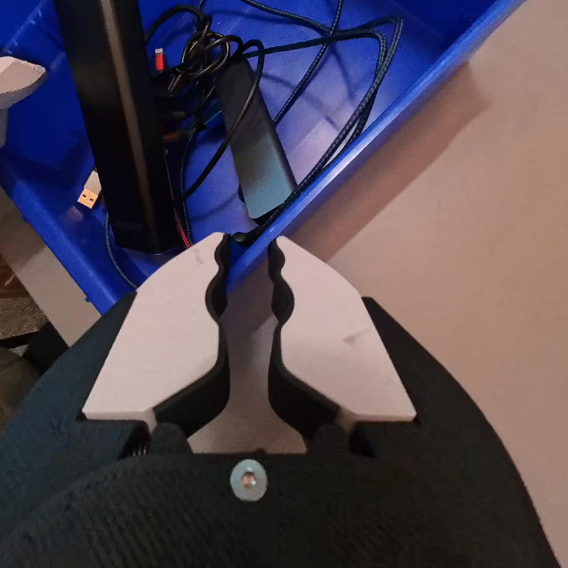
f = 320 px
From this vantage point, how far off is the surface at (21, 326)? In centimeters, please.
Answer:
102.9 cm
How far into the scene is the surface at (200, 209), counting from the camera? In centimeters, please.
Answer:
22.8 cm
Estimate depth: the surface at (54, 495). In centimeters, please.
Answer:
5.1 cm
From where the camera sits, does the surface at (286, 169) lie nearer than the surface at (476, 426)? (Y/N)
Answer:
N
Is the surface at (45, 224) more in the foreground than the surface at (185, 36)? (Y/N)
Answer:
Y
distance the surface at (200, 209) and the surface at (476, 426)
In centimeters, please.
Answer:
20.6 cm
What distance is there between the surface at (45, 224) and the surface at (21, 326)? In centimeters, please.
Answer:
115.1 cm
